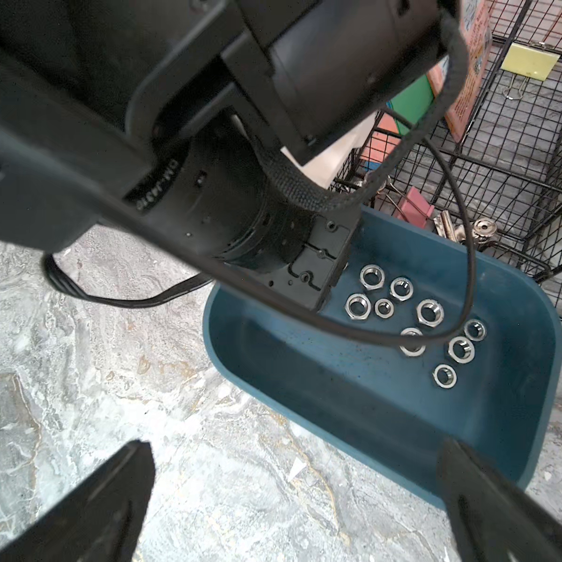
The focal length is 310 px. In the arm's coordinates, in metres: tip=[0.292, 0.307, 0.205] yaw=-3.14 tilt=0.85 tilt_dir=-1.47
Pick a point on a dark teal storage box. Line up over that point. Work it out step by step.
Dark teal storage box: pixel (364, 395)
Going straight down, the gripper lands at: (321, 433)
Offset right in the image: about 0.036 m
Offset up in the image: about 0.027 m
Image right, in the arm's axes = (cos(yaw), sin(yaw)) = (cos(-3.14), sin(-3.14)) = (-1.000, -0.002)
Image up, in the arm's axes = (-sin(yaw), cos(yaw)) = (0.002, -1.000)
Move = offset right * image right + offset up * image up = 0.036 * (-1.000, -0.002) + 0.027 * (0.002, -1.000) = (-0.036, -0.027) m
Target = tip + move = (0.292, 0.307) + (-0.036, -0.027) = (0.256, 0.280) m
Distance to move = sqrt((-0.036)^2 + (-0.027)^2) = 0.045 m
Lined up before the move (within 0.02 m)? 0.045 >= 0.02, so no
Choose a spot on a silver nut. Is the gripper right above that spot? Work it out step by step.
Silver nut: pixel (358, 305)
Going straight down, the gripper lands at: (321, 433)
Offset right in the image: about 0.034 m
Offset up in the image: about 0.103 m
Image right, in the arm's axes = (cos(yaw), sin(yaw)) = (cos(-3.14), sin(-3.14)) = (-1.000, -0.002)
Image up, in the arm's axes = (-sin(yaw), cos(yaw)) = (0.002, -1.000)
Move = offset right * image right + offset up * image up = 0.034 * (-1.000, -0.002) + 0.103 * (0.002, -1.000) = (-0.034, -0.103) m
Target = tip + move = (0.292, 0.307) + (-0.034, -0.103) = (0.258, 0.204) m
Distance to move = sqrt((-0.034)^2 + (-0.103)^2) = 0.108 m
Lined up (within 0.02 m)? 0.108 >= 0.02, so no
